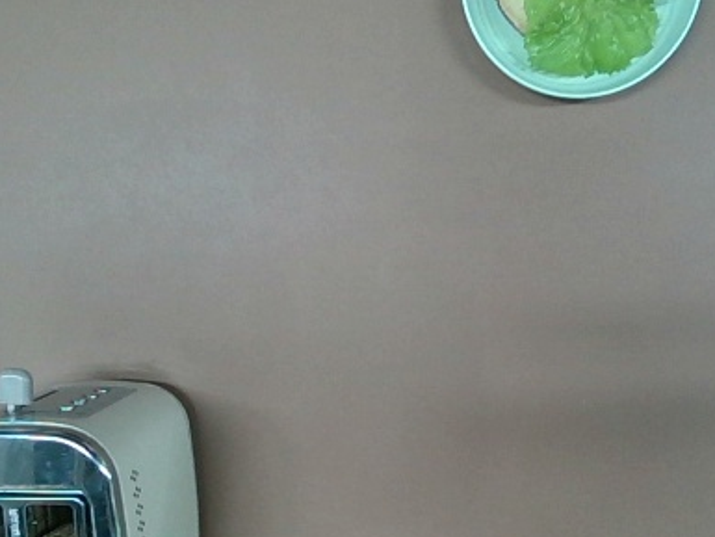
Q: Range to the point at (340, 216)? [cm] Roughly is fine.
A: 65cm.
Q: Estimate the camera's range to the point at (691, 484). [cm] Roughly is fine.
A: 63cm.
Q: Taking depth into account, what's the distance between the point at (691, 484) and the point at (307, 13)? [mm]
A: 542mm.
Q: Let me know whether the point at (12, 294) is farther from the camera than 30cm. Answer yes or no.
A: Yes.
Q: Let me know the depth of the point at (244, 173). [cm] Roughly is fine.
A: 65cm.
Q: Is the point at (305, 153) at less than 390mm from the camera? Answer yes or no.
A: No.
